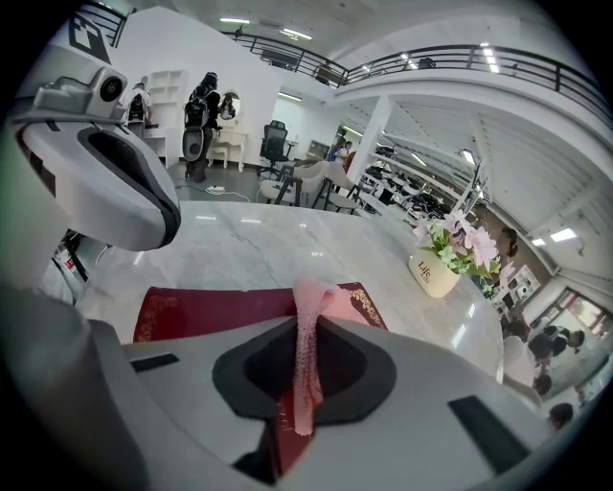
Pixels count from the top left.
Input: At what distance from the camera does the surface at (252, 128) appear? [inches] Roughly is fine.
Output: I'd estimate 94 inches.
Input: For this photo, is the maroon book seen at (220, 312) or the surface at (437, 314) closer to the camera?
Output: the maroon book seen at (220, 312)
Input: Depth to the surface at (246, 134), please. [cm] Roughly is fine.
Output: Maybe 236 centimetres.
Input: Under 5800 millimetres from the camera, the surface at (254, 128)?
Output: yes
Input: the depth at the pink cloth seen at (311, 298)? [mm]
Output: About 98 millimetres from the camera.
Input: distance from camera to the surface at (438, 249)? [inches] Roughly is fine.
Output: 10 inches, roughly.
